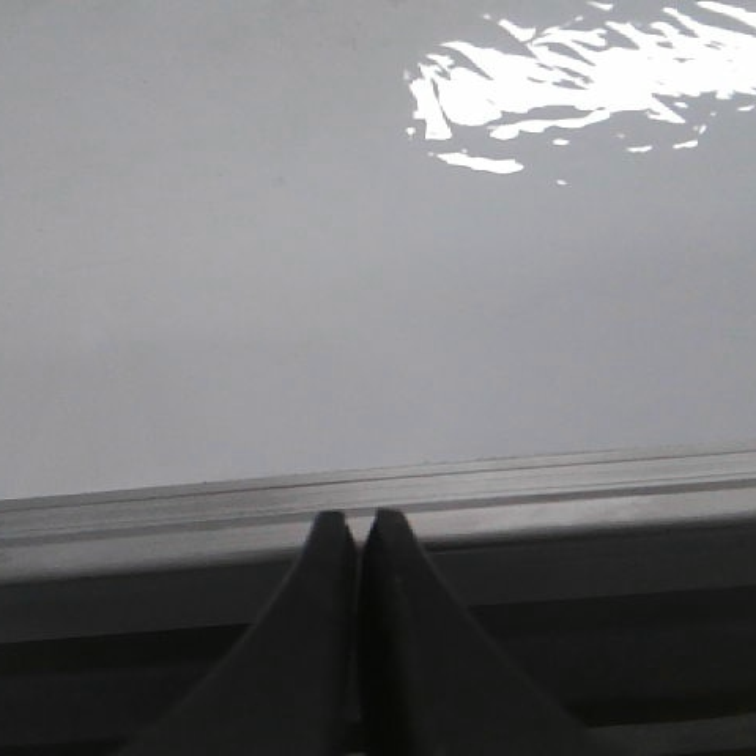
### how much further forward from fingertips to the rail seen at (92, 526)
Estimated 6.0 centimetres.

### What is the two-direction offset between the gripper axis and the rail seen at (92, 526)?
Go 6.1 centimetres to the left and 3.2 centimetres down.

